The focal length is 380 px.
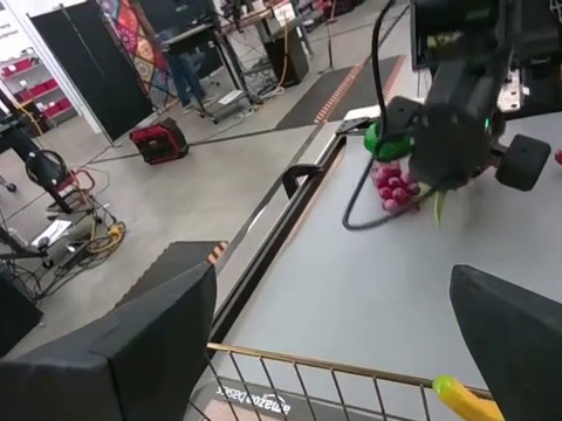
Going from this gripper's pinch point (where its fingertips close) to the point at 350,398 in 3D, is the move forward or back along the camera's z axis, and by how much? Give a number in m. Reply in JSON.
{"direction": "forward", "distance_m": 0.252}

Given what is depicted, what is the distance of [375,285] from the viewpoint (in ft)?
1.519

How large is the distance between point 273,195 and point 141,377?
2.707 metres

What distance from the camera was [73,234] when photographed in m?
3.526

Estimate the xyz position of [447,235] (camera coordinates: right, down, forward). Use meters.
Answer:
(0.218, 0.033, 0.482)

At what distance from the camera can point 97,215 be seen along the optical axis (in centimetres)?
376.6

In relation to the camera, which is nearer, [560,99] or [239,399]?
[239,399]

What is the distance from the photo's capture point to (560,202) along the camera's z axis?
0.451 metres

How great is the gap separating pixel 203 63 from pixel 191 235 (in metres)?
2.992

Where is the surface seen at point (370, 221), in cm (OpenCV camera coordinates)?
(13.6, 1.7, 56.7)

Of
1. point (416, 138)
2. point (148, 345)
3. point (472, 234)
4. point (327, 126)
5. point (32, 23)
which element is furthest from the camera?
point (32, 23)

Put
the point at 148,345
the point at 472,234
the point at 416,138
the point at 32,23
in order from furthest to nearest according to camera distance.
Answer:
the point at 32,23 → the point at 472,234 → the point at 416,138 → the point at 148,345

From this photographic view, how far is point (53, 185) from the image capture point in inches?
144.53

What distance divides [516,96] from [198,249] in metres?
2.236

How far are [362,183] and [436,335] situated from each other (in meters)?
0.339

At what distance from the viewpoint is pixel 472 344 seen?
0.304 ft

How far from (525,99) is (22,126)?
3876 millimetres

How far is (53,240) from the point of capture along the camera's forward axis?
3.476 m

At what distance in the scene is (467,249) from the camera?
45.2 cm

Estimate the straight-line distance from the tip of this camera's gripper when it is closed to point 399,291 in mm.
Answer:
363

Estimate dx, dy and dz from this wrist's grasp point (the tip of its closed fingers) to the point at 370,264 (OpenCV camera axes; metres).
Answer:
(0.103, 0.052, 0.388)

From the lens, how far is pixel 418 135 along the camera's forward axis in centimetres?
31.6

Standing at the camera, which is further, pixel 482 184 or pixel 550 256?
pixel 482 184

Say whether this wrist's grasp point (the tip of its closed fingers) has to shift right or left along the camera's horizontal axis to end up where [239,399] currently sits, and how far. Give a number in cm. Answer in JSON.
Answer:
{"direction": "left", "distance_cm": 6.0}

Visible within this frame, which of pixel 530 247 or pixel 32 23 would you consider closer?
pixel 530 247

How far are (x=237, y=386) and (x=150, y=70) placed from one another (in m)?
5.415

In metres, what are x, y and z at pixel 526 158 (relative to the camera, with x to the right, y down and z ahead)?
(0.254, -0.054, 0.378)
